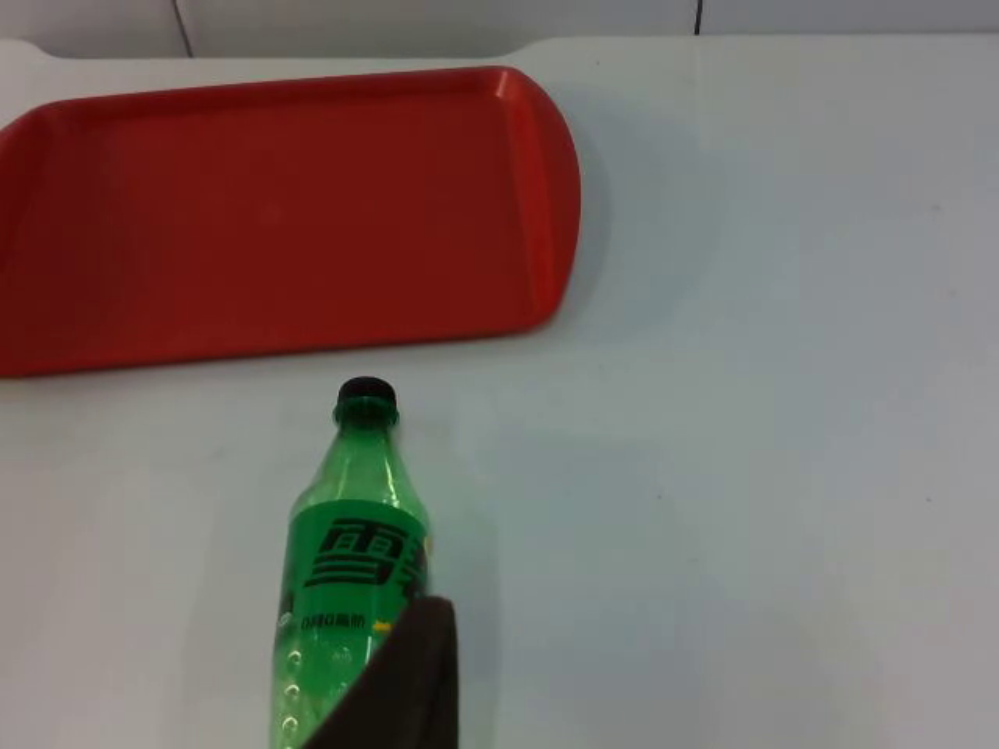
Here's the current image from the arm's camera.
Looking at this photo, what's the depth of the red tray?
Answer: 600 millimeters
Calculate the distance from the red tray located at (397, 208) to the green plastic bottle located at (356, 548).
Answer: 287 millimeters
